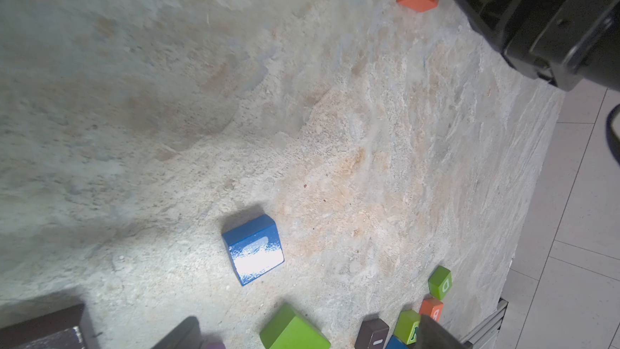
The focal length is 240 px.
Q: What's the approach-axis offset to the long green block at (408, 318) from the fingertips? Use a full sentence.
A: The remaining forward travel before the fingers are even with the long green block at (408, 318) is 0.123 m.
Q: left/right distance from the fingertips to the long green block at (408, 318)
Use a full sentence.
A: Compared with the fingertips, the long green block at (408, 318) sits off to the side by 0.116 m to the right.
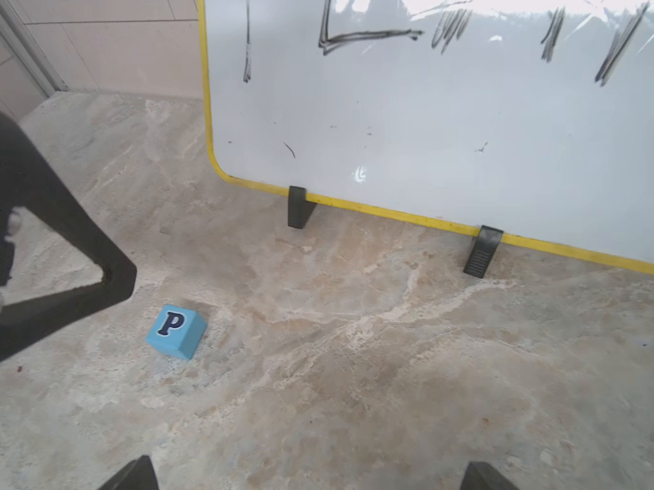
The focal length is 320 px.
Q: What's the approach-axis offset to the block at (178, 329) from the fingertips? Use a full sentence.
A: The remaining forward travel before the fingers are even with the block at (178, 329) is 0.126 m.
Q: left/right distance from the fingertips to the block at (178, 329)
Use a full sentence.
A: Compared with the fingertips, the block at (178, 329) sits off to the side by 0.092 m to the left.
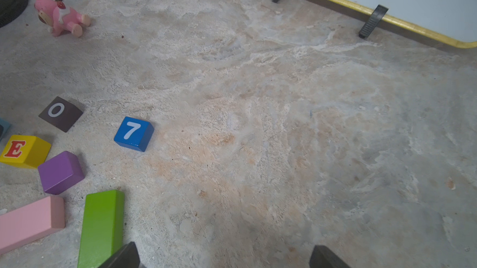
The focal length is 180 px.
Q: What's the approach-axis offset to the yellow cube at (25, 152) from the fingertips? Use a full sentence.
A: The remaining forward travel before the fingers are even with the yellow cube at (25, 152) is 0.105 m.
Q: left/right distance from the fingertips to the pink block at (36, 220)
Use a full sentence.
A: Compared with the fingertips, the pink block at (36, 220) sits off to the side by 0.176 m to the left.
